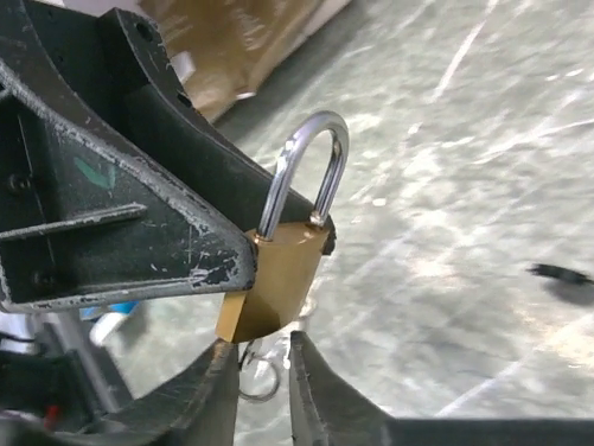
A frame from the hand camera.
(1) Turned upside down, would this picture show the brown cardboard package on the gripper's left?
Solution: no
(2) In a y-up frame laid over the photo, is the y component of the offset vector from the brown cardboard package toward the brass padlock positive or negative?
Solution: negative
(3) From the camera's view, which way should the gripper move to reach the brown cardboard package: right or left?
Solution: left
